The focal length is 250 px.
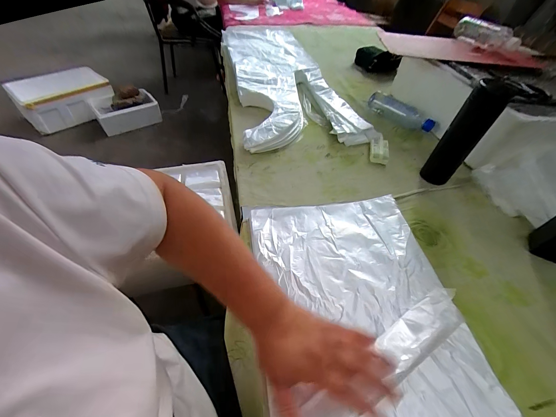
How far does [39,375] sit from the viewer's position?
15.4cm

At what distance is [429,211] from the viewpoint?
1.779 feet

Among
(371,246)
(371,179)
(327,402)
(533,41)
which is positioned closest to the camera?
(327,402)

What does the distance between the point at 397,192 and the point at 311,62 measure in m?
0.726

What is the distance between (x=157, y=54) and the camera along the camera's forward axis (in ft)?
7.152

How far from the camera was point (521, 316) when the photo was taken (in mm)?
401

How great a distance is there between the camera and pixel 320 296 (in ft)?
1.306

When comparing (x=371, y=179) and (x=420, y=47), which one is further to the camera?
(x=420, y=47)

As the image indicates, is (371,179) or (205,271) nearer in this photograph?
(205,271)

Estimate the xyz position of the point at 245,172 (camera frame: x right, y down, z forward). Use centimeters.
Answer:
(-7.9, -8.8, 61.5)

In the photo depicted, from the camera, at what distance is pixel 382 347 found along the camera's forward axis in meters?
0.334

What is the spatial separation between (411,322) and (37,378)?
40.1 cm

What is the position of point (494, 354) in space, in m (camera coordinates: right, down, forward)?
(0.315, 0.212, 0.367)

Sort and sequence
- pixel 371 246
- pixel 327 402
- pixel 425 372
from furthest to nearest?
pixel 371 246 > pixel 425 372 > pixel 327 402

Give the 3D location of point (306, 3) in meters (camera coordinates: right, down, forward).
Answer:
(0.214, -1.554, 1.914)

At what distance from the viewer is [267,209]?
1.636 feet

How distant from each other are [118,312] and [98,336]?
0.083ft

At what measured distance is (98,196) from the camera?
226 mm

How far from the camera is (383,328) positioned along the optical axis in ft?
1.199

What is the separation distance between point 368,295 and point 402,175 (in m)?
0.338

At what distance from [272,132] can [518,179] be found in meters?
0.541

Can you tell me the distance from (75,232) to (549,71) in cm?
110.1

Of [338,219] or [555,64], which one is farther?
[555,64]
